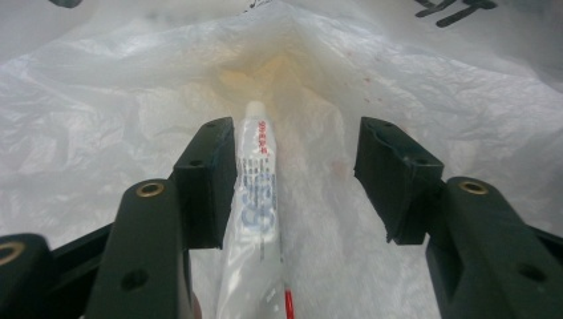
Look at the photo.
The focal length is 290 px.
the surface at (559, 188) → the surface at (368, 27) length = 0.196 m
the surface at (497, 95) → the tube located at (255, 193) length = 0.190 m
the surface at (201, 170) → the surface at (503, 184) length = 0.177 m
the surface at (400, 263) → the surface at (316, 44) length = 0.198 m
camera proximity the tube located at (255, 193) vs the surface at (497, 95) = the tube located at (255, 193)
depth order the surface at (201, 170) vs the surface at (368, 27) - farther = the surface at (368, 27)
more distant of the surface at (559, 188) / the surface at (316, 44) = the surface at (316, 44)
